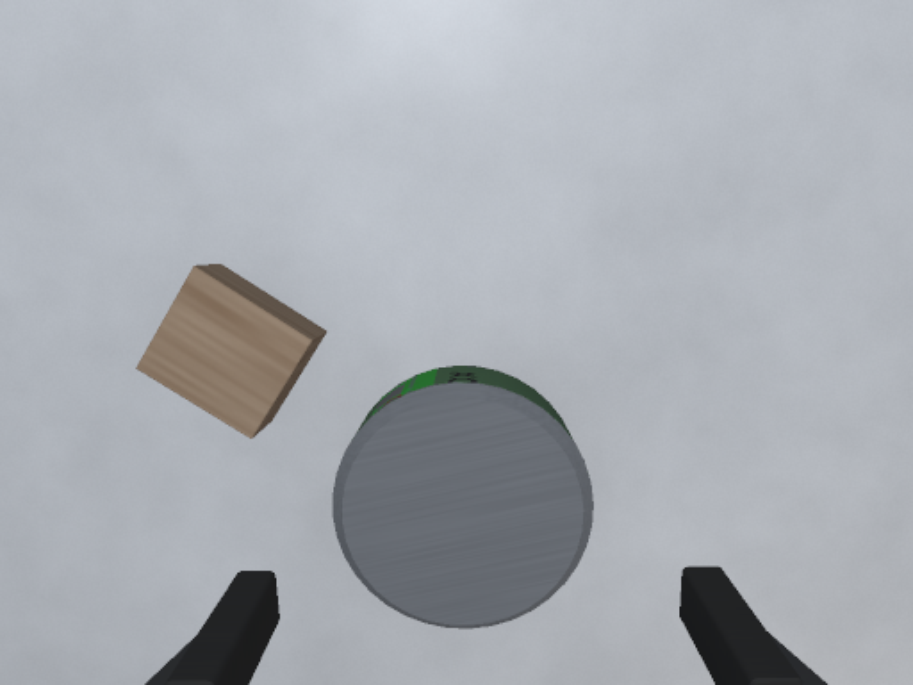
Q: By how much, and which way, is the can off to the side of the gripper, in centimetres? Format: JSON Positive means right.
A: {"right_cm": -0.4}
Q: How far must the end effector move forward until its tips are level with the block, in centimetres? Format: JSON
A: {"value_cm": 6.5}
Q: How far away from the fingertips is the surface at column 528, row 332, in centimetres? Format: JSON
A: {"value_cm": 10.0}
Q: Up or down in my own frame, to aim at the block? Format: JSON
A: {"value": "up"}
